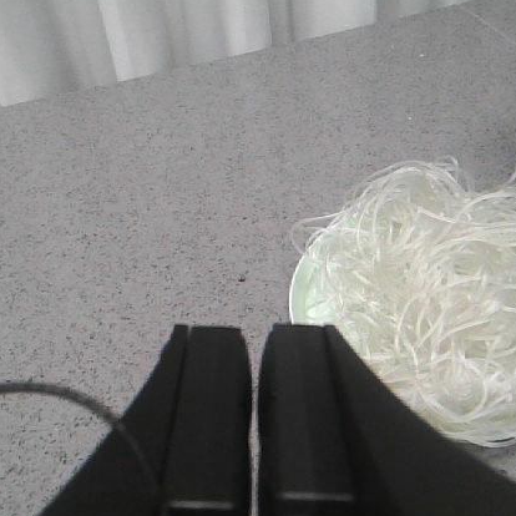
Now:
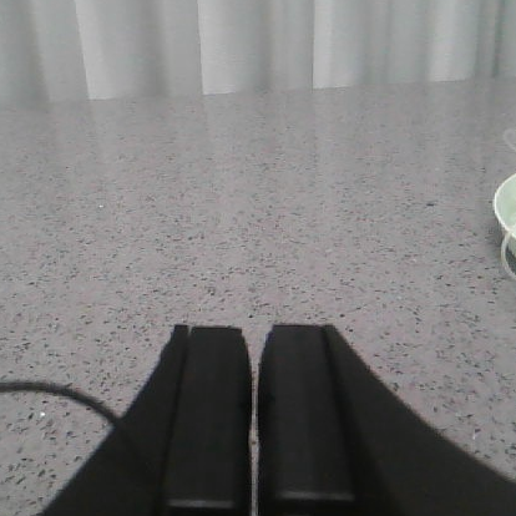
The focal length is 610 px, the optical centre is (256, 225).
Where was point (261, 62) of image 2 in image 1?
[55, 57]
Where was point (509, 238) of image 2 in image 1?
hidden
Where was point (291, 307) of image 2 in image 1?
hidden
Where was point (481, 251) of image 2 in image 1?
hidden
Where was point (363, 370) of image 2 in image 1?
on the gripper
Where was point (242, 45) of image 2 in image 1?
[30, 46]
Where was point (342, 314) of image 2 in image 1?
hidden
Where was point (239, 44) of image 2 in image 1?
[27, 45]
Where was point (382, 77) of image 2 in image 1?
[185, 52]
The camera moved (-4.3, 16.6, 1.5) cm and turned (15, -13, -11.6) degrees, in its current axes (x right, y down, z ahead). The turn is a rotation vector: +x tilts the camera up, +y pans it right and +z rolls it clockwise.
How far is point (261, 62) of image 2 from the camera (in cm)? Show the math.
In image 1: (55, 57)
Lens distortion: small
Corrected for the turn = (55, 57) rotated by (-15, 13, 11.6) degrees = (224, 203)
Shift in y = 203 − 62 = 141 px
Pixels from centre = 203 − 225 = -22 px
Depth = (focal length × move down − pixels from centre × move ahead) / shift = (610 × 16.6 − (-22) × 1.5) / 141 = (10126 − (-33)) / 141 = 10159 / 141 = 72.0 cm
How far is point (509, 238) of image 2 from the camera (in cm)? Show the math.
In image 1: hidden, so can't triangulate
Depth ≈ 30.1 cm
